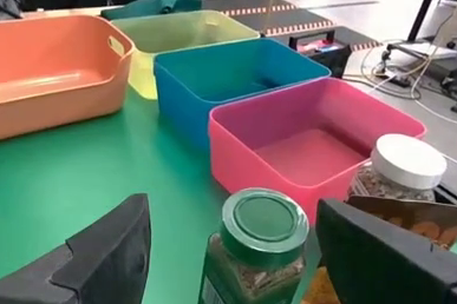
**fingertips to the dark green jar at (249, 273) under 41 mm?**
No.

**In gripper-forward terms, how far away is the white-lidded jar at (399, 167) from the tips, in mm? Reply in plain English.**
Only counting the approach direction, the white-lidded jar at (399, 167) is forward of the fingertip plane by 128 mm.

**how far is the white-lidded jar at (399, 167) off the gripper centerline, left or right, in mm? Reply in plain English.**
The lateral shift required before the jaws line up with the white-lidded jar at (399, 167) is 114 mm right.

